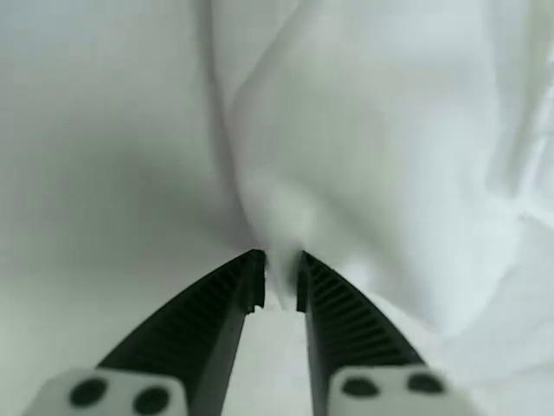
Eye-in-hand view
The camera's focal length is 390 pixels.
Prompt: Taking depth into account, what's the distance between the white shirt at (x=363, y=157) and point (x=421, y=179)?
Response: 20 millimeters.

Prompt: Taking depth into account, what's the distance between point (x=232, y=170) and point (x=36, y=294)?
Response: 77 millimeters.

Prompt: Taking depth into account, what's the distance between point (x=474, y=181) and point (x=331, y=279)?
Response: 55 millimeters.

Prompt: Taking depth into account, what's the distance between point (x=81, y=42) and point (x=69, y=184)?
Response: 41 millimeters.

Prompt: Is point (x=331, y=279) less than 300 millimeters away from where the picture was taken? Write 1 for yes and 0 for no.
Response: 1

